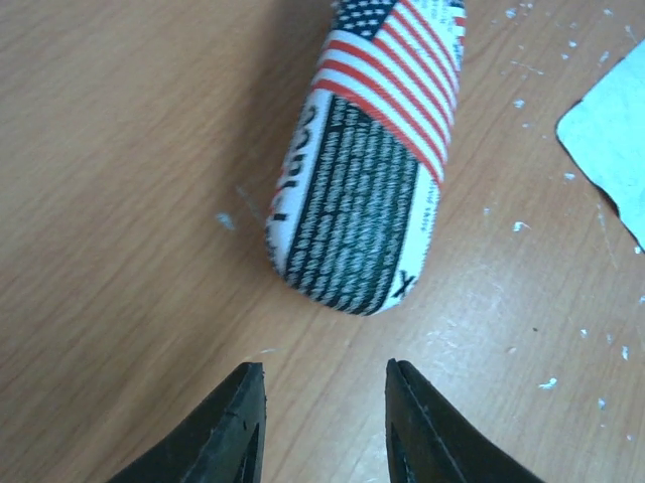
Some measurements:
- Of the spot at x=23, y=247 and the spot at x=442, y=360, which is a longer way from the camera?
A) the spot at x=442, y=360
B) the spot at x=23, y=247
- A)
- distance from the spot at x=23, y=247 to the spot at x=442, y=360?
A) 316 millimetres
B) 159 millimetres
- B)
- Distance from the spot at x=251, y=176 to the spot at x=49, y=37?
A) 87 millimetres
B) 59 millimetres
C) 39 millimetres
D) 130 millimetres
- A)
